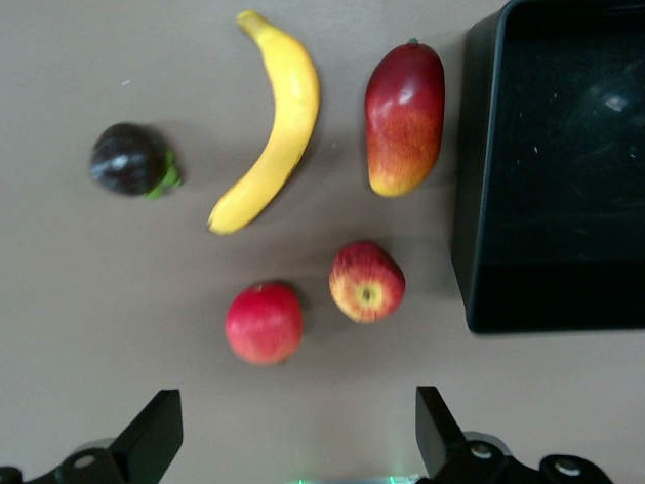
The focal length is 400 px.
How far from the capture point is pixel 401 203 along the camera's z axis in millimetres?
386

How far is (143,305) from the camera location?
44.1cm

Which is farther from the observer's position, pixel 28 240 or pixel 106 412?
pixel 106 412

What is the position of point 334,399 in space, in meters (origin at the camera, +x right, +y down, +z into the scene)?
(0.015, 0.197, 0.494)

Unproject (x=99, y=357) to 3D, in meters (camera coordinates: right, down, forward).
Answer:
(-0.267, 0.138, 0.474)

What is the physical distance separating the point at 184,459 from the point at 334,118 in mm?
501

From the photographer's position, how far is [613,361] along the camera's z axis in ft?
1.509

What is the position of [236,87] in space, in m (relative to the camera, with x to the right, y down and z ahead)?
(-0.075, -0.134, 0.345)

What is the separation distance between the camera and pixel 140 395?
19.63 inches

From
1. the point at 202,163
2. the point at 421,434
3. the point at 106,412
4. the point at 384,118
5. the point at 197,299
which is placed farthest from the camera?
the point at 106,412

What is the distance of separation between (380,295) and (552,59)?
0.245m

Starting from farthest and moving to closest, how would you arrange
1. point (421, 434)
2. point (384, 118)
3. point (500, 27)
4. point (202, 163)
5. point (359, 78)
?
point (202, 163)
point (359, 78)
point (384, 118)
point (500, 27)
point (421, 434)

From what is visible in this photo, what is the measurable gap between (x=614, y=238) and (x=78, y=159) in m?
0.528

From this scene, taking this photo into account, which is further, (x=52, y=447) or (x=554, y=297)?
(x=52, y=447)

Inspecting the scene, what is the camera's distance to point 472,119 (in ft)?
0.979

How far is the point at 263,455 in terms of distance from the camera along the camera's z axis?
0.541 meters

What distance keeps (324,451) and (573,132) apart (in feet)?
1.573

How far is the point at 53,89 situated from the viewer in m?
0.349

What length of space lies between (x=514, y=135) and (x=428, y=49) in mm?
119

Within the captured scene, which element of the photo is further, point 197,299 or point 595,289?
point 197,299

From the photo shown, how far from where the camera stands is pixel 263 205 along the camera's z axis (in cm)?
36.1

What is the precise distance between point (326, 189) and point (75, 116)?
236 millimetres

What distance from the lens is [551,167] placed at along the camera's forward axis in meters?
0.365
